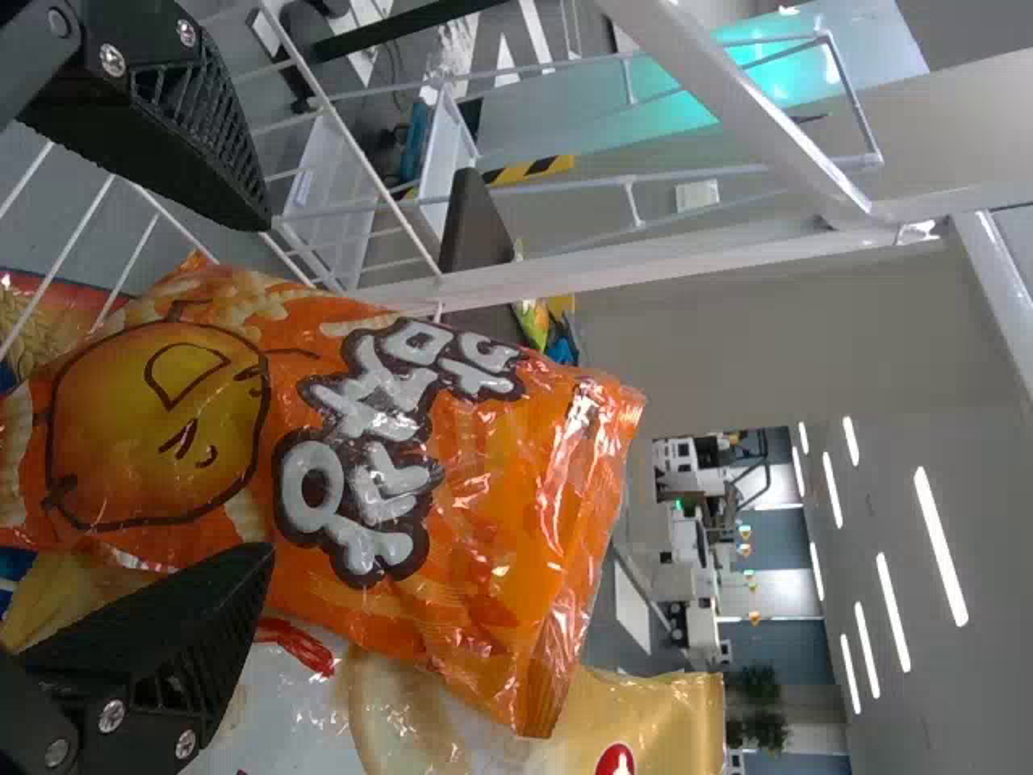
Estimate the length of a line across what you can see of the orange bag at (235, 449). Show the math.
Physical size ≈ 19.8 cm
Opposite edges: (26, 382), (598, 566)
Size in the image = sqrt((598 - 26)^2 + (566 - 382)^2) = 601 px
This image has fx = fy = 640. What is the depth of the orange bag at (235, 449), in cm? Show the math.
Depth = focal length * physical size / size in the image = 640 * 19.8 / 601 = 21.1 cm
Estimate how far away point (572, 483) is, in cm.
21.2
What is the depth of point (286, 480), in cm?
19.0
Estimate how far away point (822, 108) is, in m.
1.698
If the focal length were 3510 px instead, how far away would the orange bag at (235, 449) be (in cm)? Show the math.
Depth = focal length * physical size / size in the image = 3510 * 19.8 / 601 = 115.6 cm
